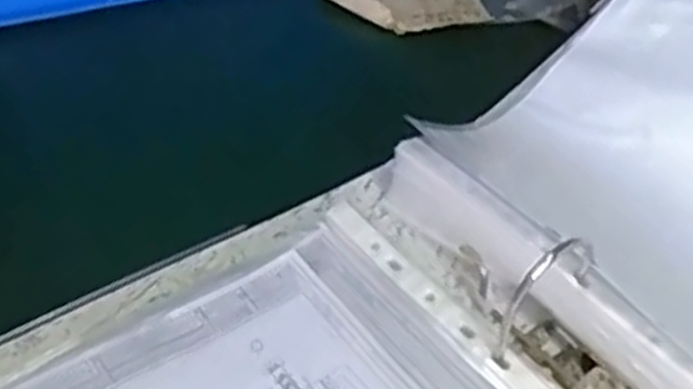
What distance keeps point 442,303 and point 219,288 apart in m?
0.10

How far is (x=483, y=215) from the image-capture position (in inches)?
17.81

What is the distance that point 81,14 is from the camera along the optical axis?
569 mm

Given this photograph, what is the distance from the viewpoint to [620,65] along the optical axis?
52.7 cm

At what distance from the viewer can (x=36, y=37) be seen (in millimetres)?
568

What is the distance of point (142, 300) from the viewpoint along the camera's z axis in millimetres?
427

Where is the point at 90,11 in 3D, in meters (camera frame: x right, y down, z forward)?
(-0.169, -0.120, 0.570)

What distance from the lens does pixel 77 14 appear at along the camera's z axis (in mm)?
568

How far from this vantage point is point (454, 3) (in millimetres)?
633

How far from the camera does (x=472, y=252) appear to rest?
44.9 cm

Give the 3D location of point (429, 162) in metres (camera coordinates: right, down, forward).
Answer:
(0.042, -0.018, 0.473)

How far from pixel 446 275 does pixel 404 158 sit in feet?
0.21

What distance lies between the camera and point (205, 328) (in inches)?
16.23

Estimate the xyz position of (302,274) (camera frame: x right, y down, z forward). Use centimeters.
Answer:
(-2.2, 3.8, 44.3)

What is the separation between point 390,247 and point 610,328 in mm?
109
